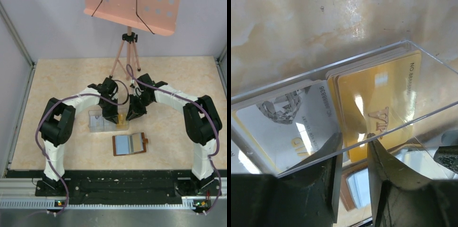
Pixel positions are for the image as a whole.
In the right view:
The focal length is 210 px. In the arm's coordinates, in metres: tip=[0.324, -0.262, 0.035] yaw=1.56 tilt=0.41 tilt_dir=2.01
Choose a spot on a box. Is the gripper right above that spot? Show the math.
Box: at (452, 99)
Going straight down, the gripper lands at: (350, 133)
Offset right in the picture ≈ 0.109 m
Offset up in the picture ≈ -0.004 m
Picture right, in the arm's axes = (cos(yaw), sin(yaw)) = (cos(1.56), sin(1.56)) = (0.011, 1.000)
Picture up, in the arm's axes = (-sin(yaw), cos(yaw)) = (-1.000, 0.011)
Move = offset right * picture right + offset up * picture up = 0.109 * (0.011, 1.000) + (-0.004) * (-1.000, 0.011) = (0.005, 0.109) m
New position = tip + move = (0.324, -0.262) + (0.005, 0.109) = (0.329, -0.153) m
Distance to move = sqrt(0.005^2 + 0.109^2) = 0.109 m
Lined up (within 0.02 m)? 0.109 >= 0.02, so no
